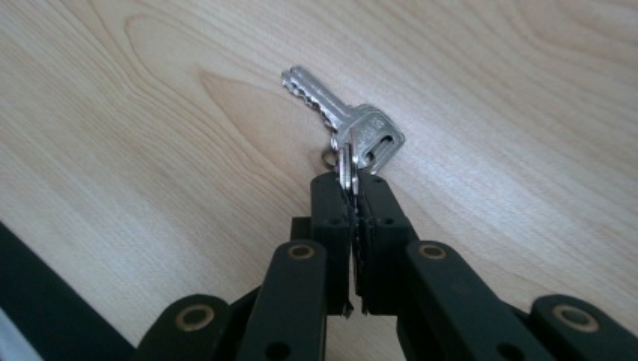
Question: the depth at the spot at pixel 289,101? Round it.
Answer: The spot at pixel 289,101 appears at a camera distance of 13 cm.

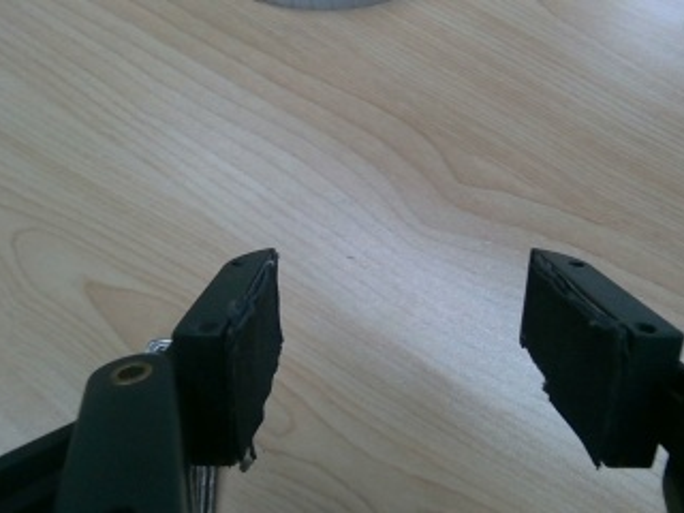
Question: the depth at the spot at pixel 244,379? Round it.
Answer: The spot at pixel 244,379 appears at a camera distance of 8 cm.

